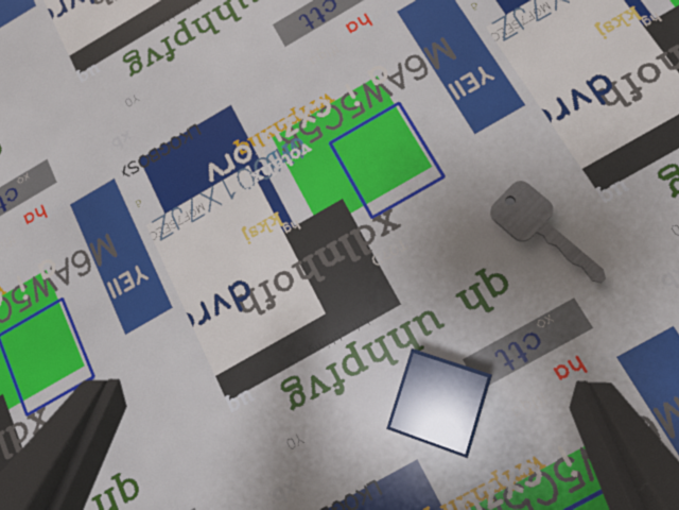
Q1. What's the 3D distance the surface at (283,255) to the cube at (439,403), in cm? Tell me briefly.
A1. Going straight from the surface at (283,255) to the cube at (439,403) covers 9.2 cm.

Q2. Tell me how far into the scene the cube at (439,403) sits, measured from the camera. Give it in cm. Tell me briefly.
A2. The camera sees the cube at (439,403) at a depth of 20.7 cm.

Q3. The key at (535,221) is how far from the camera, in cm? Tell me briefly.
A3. The key at (535,221) lies at roughly 23.6 cm from the camera.

